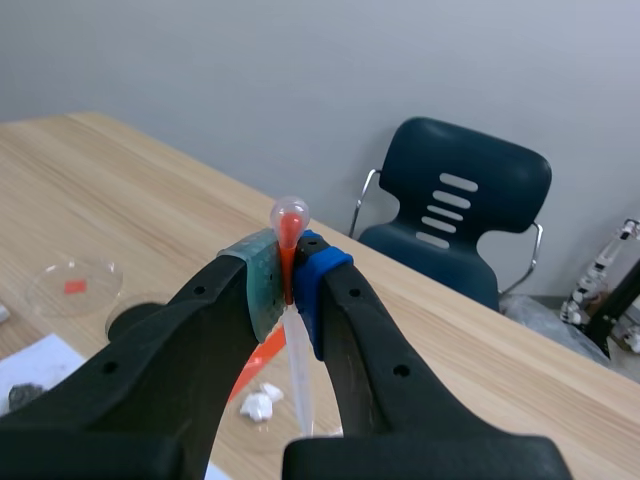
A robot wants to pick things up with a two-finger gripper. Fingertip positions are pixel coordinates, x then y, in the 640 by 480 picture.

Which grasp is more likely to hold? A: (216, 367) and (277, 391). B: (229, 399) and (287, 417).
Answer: B

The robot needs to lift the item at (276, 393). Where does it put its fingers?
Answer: [[243, 440], [277, 377]]

